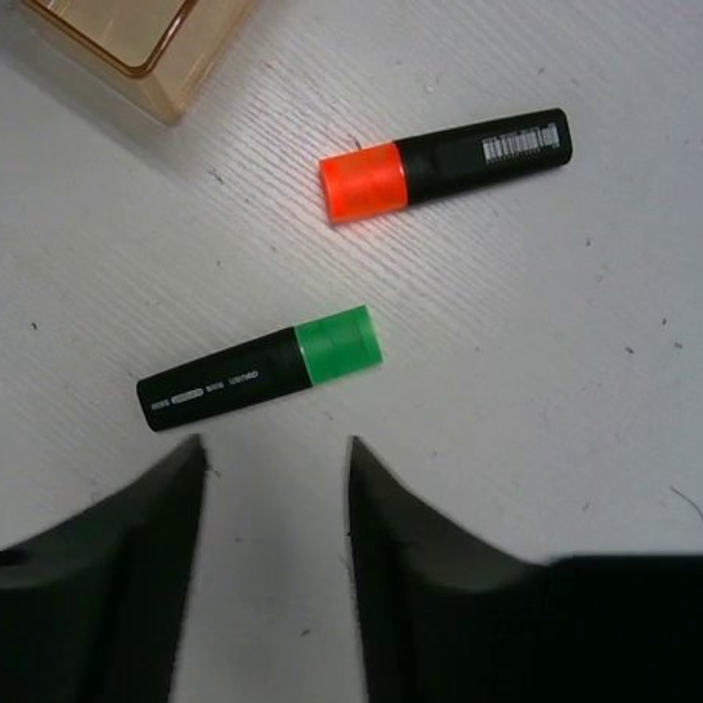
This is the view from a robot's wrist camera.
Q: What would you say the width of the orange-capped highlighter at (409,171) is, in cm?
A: 2.6
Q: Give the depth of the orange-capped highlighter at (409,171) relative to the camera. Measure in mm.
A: 247
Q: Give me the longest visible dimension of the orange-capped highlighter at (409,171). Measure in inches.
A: 4.1
